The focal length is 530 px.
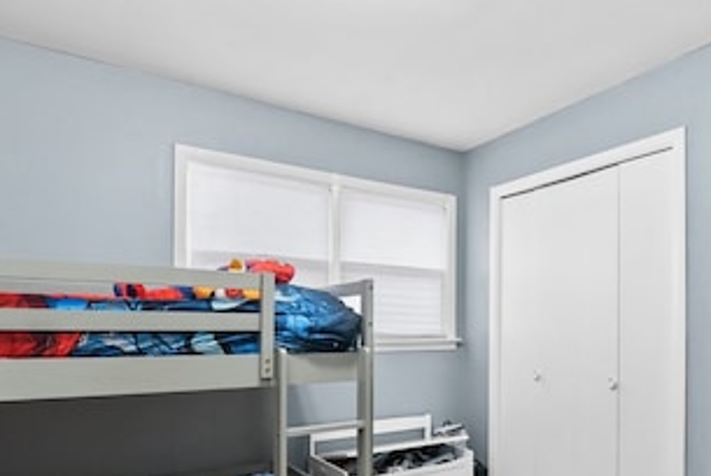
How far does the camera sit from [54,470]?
2.44 meters

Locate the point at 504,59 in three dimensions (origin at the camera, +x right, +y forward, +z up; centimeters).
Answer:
(72, 255, 78)

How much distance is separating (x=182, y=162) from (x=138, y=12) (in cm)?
69

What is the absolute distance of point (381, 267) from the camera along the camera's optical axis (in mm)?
3372

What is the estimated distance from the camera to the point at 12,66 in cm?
272

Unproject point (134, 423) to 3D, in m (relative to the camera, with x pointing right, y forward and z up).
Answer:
(-1.01, 2.58, -0.90)

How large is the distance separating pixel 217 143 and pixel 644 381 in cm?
247

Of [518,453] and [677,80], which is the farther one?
[518,453]

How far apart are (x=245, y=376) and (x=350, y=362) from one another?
1.29 ft

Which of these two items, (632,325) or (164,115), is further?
(164,115)

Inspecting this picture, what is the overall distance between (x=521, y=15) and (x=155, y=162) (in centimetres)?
182

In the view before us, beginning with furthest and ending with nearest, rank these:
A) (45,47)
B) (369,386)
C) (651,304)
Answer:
(45,47) > (651,304) > (369,386)

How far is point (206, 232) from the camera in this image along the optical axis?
2946 mm

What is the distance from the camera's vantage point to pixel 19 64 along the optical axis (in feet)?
8.95

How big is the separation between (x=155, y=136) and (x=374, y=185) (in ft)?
3.88

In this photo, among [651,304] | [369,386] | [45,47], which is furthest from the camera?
[45,47]

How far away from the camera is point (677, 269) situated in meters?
2.23

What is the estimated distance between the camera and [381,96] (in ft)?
9.85

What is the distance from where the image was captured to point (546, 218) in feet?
9.89

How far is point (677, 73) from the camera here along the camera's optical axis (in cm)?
239

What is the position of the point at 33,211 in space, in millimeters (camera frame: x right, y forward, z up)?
(-1352, 2644, 62)

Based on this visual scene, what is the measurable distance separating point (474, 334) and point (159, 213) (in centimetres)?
197
